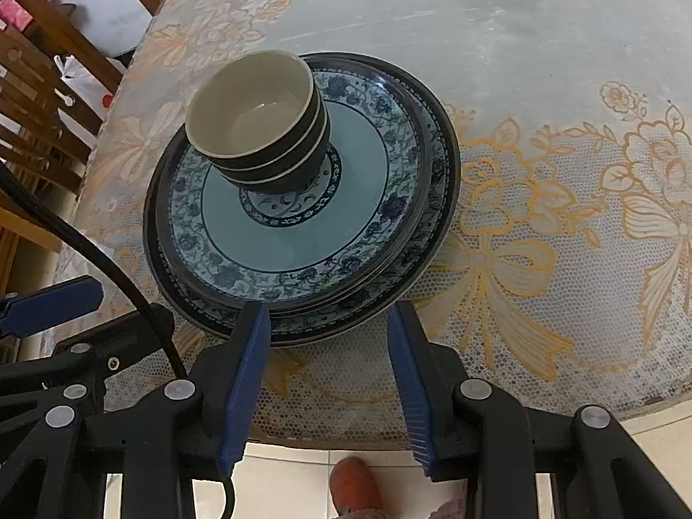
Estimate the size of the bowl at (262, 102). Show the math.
Physical size ~ 5.8 cm
Opposite edges: (202, 153), (307, 66)
Apparent size = sqrt((307 - 202)**2 + (153 - 66)**2) = 136 px
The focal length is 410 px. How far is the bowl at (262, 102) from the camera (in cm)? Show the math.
Distance from the camera = focal length * physical size / apparent size = 410 * 5.8 / 136 = 17.5 cm
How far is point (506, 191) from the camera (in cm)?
19.0
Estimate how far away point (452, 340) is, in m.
0.165
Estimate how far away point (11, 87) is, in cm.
48.1
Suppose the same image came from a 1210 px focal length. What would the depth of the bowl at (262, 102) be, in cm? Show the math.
Distance from the camera = focal length * physical size / apparent size = 1210 * 5.8 / 136 = 51.6 cm
